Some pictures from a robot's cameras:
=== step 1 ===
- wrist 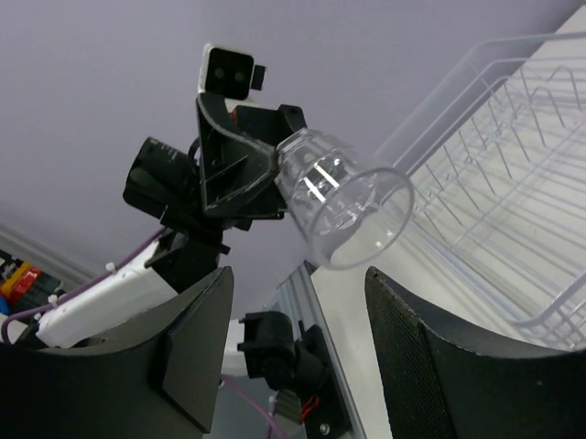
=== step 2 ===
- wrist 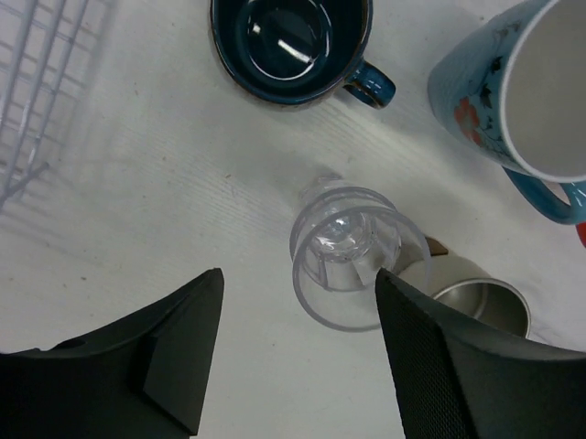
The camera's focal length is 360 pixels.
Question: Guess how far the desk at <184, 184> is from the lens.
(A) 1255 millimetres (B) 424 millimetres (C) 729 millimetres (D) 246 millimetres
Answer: D

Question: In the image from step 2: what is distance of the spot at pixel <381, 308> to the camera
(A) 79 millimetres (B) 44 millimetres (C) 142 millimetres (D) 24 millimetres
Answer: C

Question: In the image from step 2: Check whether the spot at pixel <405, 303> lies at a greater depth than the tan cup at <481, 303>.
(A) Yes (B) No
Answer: B

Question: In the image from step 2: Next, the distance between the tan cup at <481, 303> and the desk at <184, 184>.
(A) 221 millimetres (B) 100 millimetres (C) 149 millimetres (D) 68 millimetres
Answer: A

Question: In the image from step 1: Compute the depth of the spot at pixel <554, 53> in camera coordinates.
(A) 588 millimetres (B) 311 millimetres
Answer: A

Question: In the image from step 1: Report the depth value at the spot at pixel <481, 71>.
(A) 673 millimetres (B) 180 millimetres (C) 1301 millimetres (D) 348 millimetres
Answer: A

